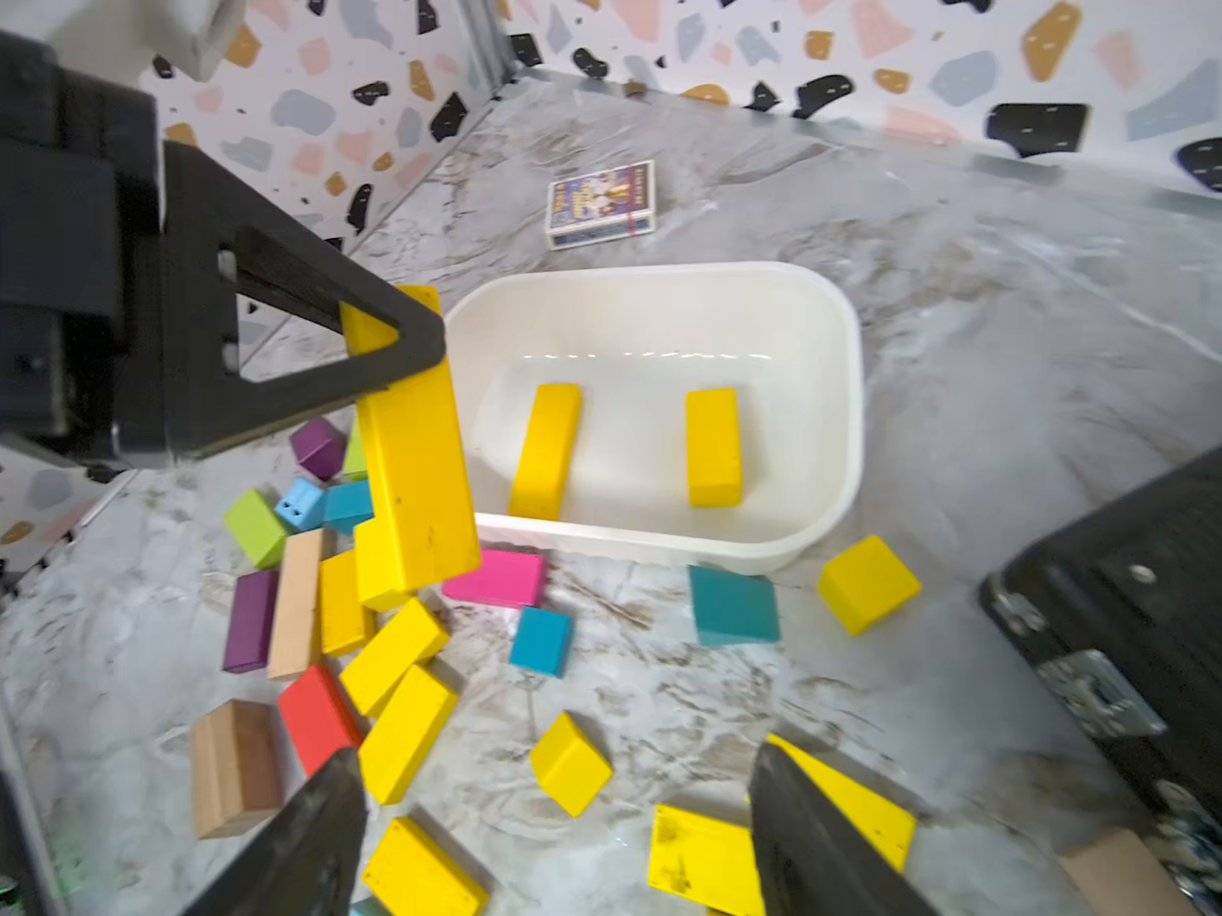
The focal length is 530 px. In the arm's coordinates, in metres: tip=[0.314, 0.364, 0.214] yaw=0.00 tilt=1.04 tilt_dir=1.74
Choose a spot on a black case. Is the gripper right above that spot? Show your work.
Black case: at (1183, 581)
Where the gripper would land: (674, 806)
Gap right in the picture ≈ 0.190 m
Gap up in the picture ≈ 0.062 m
Picture right, in the arm's axes = (cos(yaw), sin(yaw)) = (cos(0.00), sin(0.00)) = (1.000, 0.000)
Picture up, in the arm's axes = (-sin(yaw), cos(yaw)) = (0.000, 1.000)
Move = gap right * picture right + gap up * picture up = 0.190 * (1.000, 0.000) + 0.062 * (0.000, 1.000) = (0.190, 0.062) m
Goal = tip + move = (0.314, 0.364) + (0.190, 0.062) = (0.504, 0.426) m
Distance to move = sqrt(0.190^2 + 0.062^2) = 0.200 m
Lined up (within 0.02 m)? 0.200 >= 0.02, so no
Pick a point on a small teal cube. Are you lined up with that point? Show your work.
Small teal cube: at (540, 647)
Where the gripper would land: (674, 806)
Gap right in the picture ≈ -0.064 m
Gap up in the picture ≈ 0.070 m
Picture right, in the arm's axes = (cos(yaw), sin(yaw)) = (cos(0.00), sin(0.00)) = (1.000, 0.000)
Picture up, in the arm's axes = (-sin(yaw), cos(yaw)) = (0.000, 1.000)
Move = gap right * picture right + gap up * picture up = -0.064 * (1.000, 0.000) + 0.070 * (0.000, 1.000) = (-0.064, 0.070) m
Goal = tip + move = (0.314, 0.364) + (-0.064, 0.070) = (0.250, 0.434) m
Distance to move = sqrt((-0.064)^2 + 0.070^2) = 0.095 m
Lined up (within 0.02 m)? 0.095 >= 0.02, so no
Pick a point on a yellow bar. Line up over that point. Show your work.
Yellow bar: at (714, 456)
Where the gripper would land: (674, 806)
Gap right in the picture ≈ 0.041 m
Gap up in the picture ≈ 0.152 m
Picture right, in the arm's axes = (cos(yaw), sin(yaw)) = (cos(0.00), sin(0.00)) = (1.000, 0.000)
Picture up, in the arm's axes = (-sin(yaw), cos(yaw)) = (0.000, 1.000)
Move = gap right * picture right + gap up * picture up = 0.041 * (1.000, 0.000) + 0.152 * (0.000, 1.000) = (0.041, 0.152) m
Goal = tip + move = (0.314, 0.364) + (0.041, 0.152) = (0.355, 0.516) m
Distance to move = sqrt(0.041^2 + 0.152^2) = 0.157 m
Lined up to begin with (within 0.02 m)? 0.157 >= 0.02, so no
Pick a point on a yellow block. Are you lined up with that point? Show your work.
Yellow block: at (556, 406)
Where the gripper would land: (674, 806)
Gap right in the picture ≈ -0.051 m
Gap up in the picture ≈ 0.209 m
Picture right, in the arm's axes = (cos(yaw), sin(yaw)) = (cos(0.00), sin(0.00)) = (1.000, 0.000)
Picture up, in the arm's axes = (-sin(yaw), cos(yaw)) = (0.000, 1.000)
Move = gap right * picture right + gap up * picture up = -0.051 * (1.000, 0.000) + 0.209 * (0.000, 1.000) = (-0.051, 0.209) m
Goal = tip + move = (0.314, 0.364) + (-0.051, 0.209) = (0.263, 0.573) m
Distance to move = sqrt((-0.051)^2 + 0.209^2) = 0.215 m
Lined up (within 0.02 m)? 0.215 >= 0.02, so no
